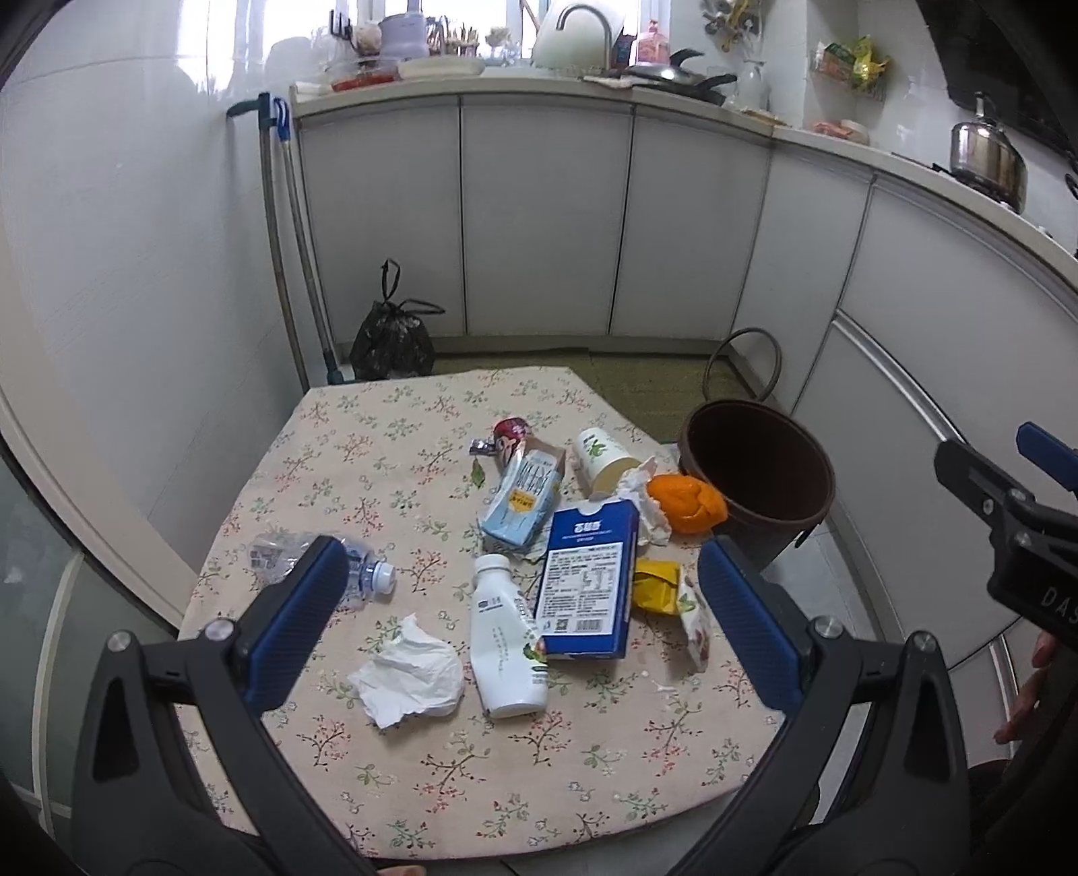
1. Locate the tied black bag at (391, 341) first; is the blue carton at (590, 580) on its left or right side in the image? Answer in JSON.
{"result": "right"}
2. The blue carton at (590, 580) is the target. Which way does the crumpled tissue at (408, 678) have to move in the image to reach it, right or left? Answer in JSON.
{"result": "right"}
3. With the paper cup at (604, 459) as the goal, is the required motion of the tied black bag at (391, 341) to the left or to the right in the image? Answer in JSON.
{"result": "right"}
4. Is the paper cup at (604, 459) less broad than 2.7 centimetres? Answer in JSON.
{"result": false}
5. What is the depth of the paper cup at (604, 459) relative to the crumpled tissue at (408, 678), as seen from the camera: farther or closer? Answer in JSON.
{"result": "farther"}
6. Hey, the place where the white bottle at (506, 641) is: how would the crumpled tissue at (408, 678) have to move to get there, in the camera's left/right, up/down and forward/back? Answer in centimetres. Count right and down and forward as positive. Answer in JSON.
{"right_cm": 8.1, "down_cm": -2.2, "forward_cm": 3.8}
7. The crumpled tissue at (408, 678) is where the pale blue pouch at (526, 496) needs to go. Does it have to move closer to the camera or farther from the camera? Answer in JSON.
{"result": "closer"}
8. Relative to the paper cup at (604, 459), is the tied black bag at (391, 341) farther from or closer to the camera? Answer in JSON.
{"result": "farther"}
